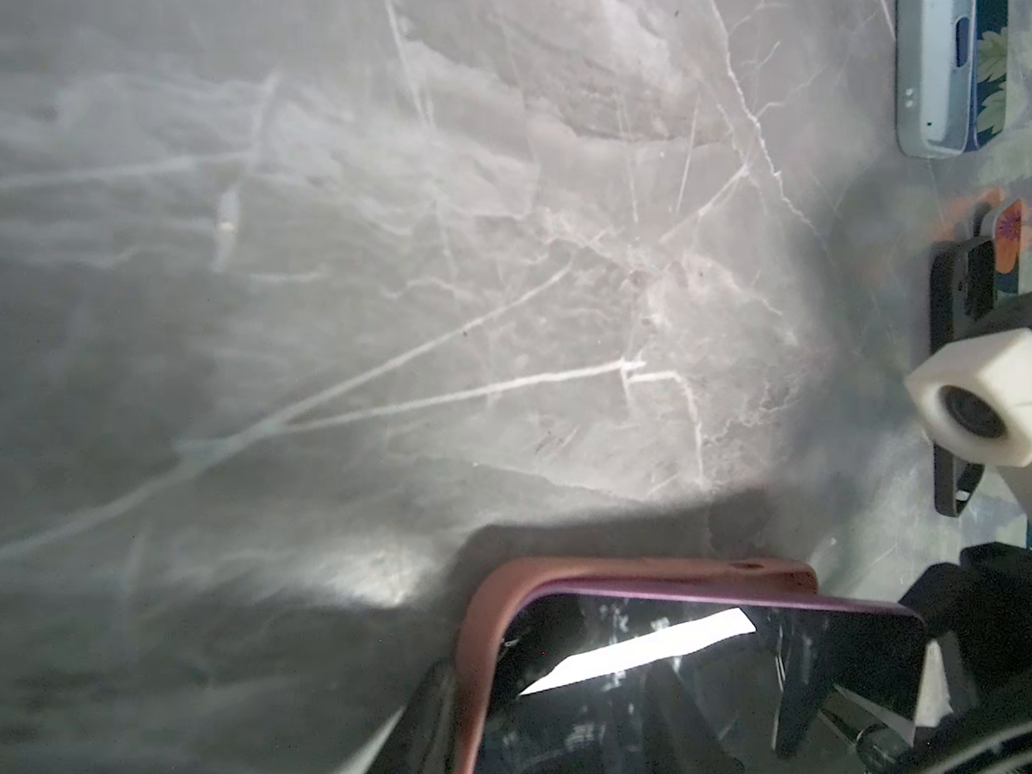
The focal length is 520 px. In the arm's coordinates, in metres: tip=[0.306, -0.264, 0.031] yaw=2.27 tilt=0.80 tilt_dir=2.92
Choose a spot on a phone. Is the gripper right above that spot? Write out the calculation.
Phone: pixel (695, 713)
Where the gripper would land: (487, 650)
Error right in the picture ≈ 0.004 m
Error up in the picture ≈ 0.007 m (as if seen from straight overhead; perspective puts the point's pixel below the landing spot)
Picture right, in the arm's axes = (cos(yaw), sin(yaw)) = (cos(2.27), sin(2.27)) = (-0.644, 0.765)
Picture up, in the arm's axes = (-sin(yaw), cos(yaw)) = (-0.765, -0.644)
Move = error right · picture right + error up · picture up = 0.004 · (-0.644, 0.765) + 0.007 · (-0.765, -0.644) = (-0.008, -0.001) m
New position = tip + move = (0.306, -0.264) + (-0.008, -0.001) = (0.298, -0.265) m
Distance to move = √((-0.008)² + (-0.001)²) = 0.008 m
Lined up (within 0.02 m)? 0.008 < 0.02, so yes
